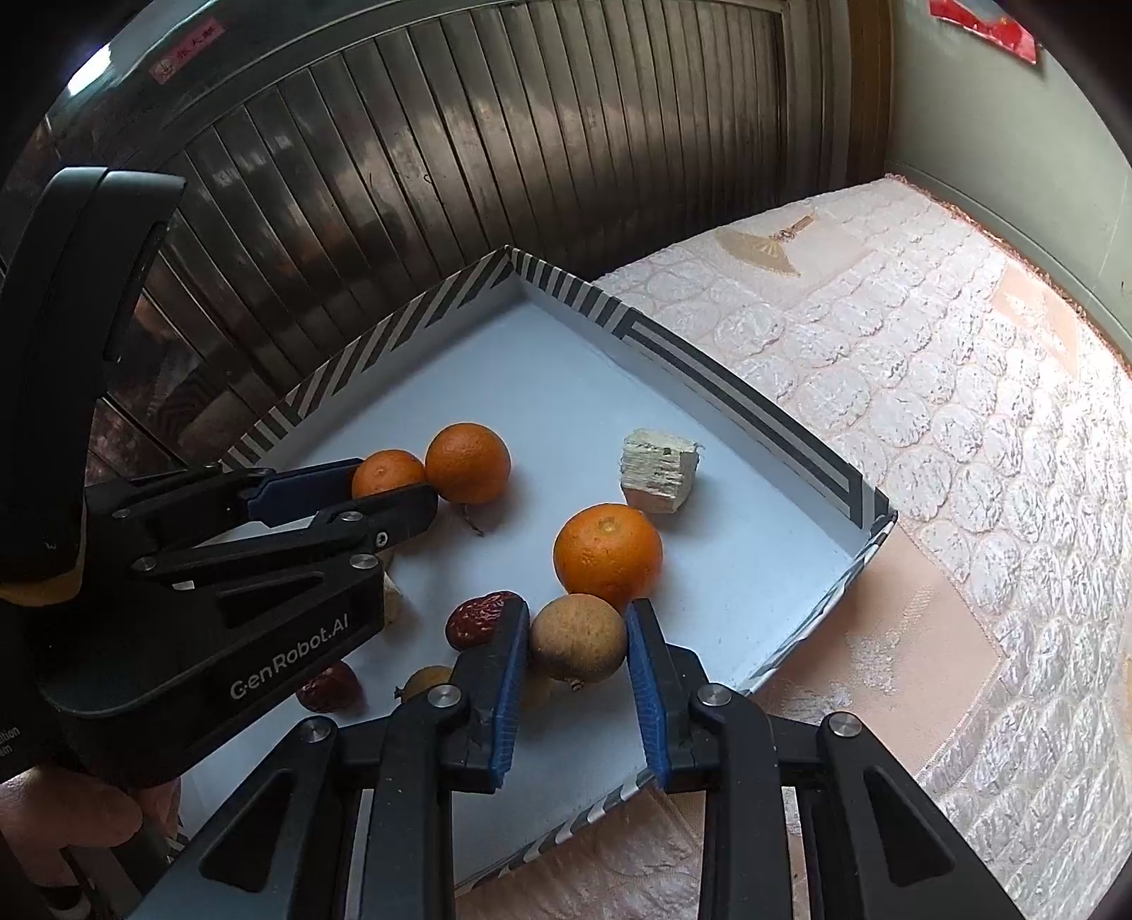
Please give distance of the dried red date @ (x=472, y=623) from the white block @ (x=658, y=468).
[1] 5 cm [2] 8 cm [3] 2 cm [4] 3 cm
2

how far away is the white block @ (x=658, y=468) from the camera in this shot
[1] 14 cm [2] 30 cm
1

